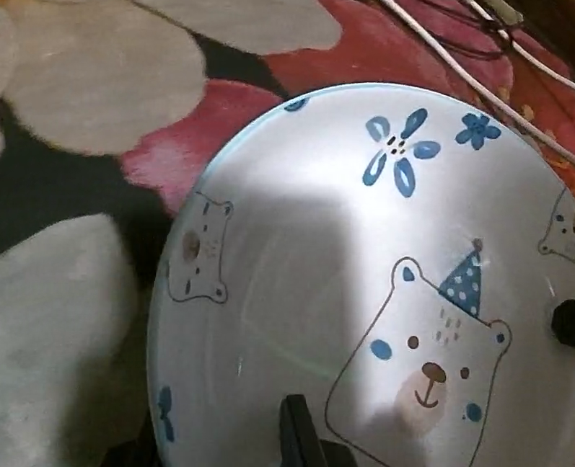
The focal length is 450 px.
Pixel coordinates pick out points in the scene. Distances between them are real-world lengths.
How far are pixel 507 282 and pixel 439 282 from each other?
34mm

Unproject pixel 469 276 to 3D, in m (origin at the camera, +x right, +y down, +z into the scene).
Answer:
(0.070, 0.014, 0.160)

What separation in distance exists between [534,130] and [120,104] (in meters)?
0.276

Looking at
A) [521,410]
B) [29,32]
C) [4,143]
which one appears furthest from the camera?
[29,32]

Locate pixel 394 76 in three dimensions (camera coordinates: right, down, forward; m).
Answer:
(0.074, -0.108, 0.286)

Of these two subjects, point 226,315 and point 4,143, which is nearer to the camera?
point 226,315

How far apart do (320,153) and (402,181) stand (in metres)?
0.036

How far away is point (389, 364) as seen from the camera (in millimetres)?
139

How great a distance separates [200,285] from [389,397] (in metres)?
0.072

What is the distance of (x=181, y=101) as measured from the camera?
21.6 cm

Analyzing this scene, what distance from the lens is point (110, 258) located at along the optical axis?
0.569ft

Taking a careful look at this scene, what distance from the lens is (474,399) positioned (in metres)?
0.145

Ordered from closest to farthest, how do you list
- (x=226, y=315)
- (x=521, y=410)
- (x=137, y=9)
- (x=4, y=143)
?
1. (x=226, y=315)
2. (x=521, y=410)
3. (x=4, y=143)
4. (x=137, y=9)

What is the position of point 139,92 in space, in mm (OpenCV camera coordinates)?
(-72, -73, 210)

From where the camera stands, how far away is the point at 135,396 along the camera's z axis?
0.513ft

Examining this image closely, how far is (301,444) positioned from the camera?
0.091 meters

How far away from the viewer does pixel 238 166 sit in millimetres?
118

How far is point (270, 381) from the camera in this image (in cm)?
12.2

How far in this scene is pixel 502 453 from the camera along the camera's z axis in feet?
0.461

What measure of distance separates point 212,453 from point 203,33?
0.225 m

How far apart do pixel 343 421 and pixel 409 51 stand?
0.901 feet

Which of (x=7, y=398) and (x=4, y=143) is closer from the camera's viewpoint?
(x=7, y=398)

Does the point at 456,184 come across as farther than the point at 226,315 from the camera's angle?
Yes
